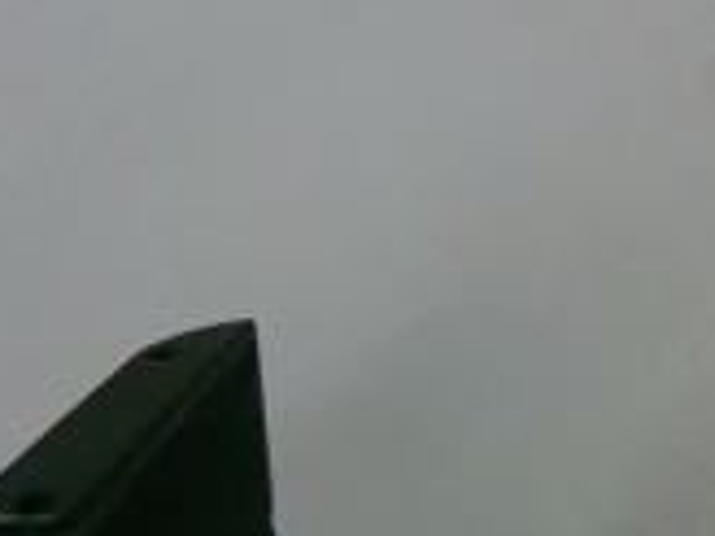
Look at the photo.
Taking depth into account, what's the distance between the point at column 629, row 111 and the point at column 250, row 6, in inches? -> Just about 5.5 in.
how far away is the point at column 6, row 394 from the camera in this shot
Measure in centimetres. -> It's roughly 25.7 cm from the lens.
